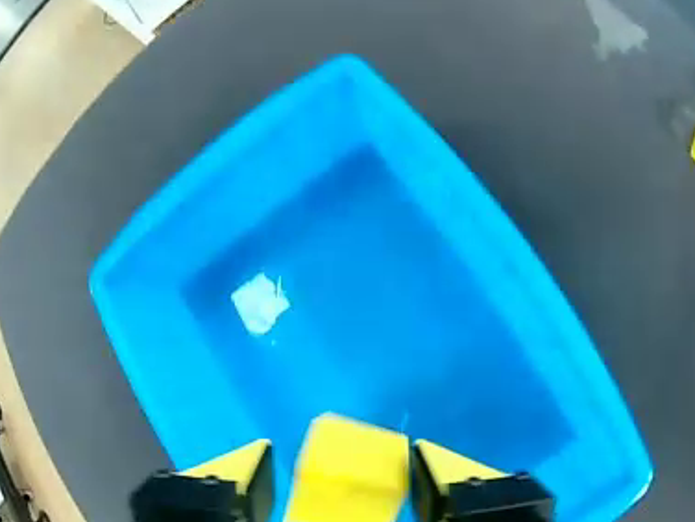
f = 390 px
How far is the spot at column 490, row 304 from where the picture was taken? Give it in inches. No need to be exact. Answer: 8 inches
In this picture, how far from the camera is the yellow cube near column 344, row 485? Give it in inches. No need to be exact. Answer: 4 inches
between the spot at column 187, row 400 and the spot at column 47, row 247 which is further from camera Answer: the spot at column 47, row 247
